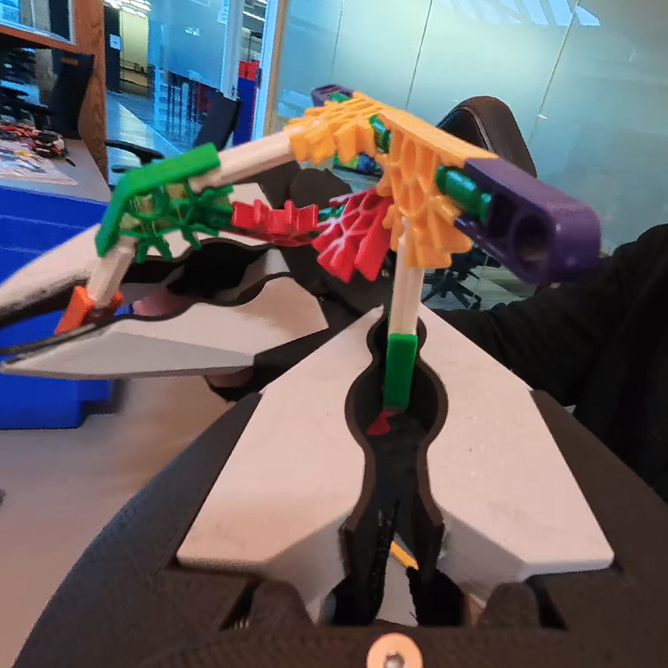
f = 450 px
Could you check if the spot at pixel <9, 5> is closer to the camera than 800 cm? Reply YES or NO.
YES
Is the spot at pixel <342, 46> more remote from the camera than the spot at pixel <452, 575>? Reply YES or NO.
YES
what is distance between the spot at pixel <9, 5> and the spot at pixel <518, 359>
A rough figure will do. Reply in plain English.
Roughly 674 cm in a straight line.
